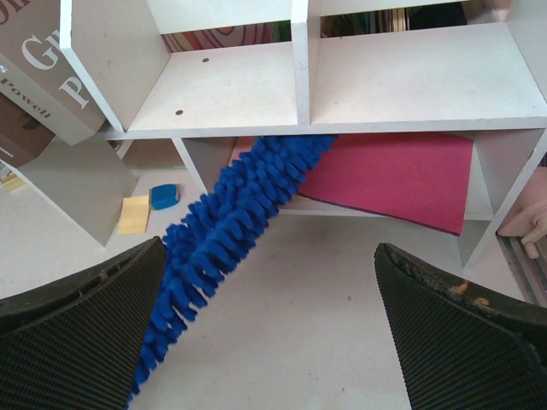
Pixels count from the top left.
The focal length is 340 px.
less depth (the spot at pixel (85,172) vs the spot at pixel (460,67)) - The spot at pixel (460,67).
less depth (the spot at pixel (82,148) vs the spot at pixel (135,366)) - The spot at pixel (135,366).
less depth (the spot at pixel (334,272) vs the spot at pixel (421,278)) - The spot at pixel (421,278).
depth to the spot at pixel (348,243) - 49.9 cm.
